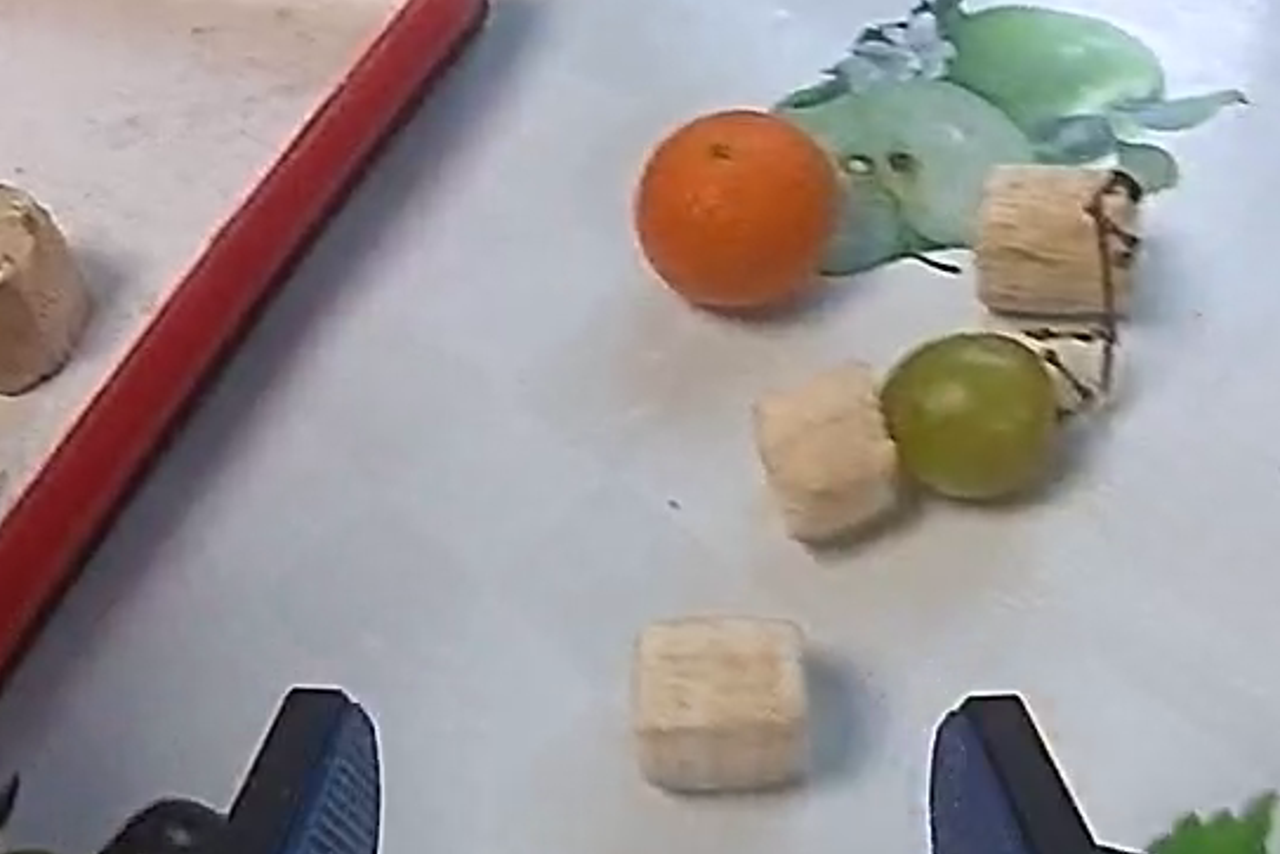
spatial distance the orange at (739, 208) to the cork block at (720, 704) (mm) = 92
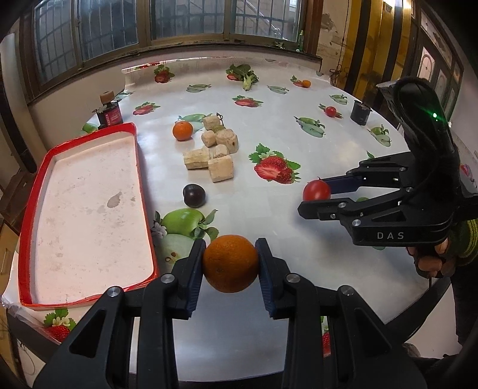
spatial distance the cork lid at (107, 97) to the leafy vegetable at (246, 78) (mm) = 433
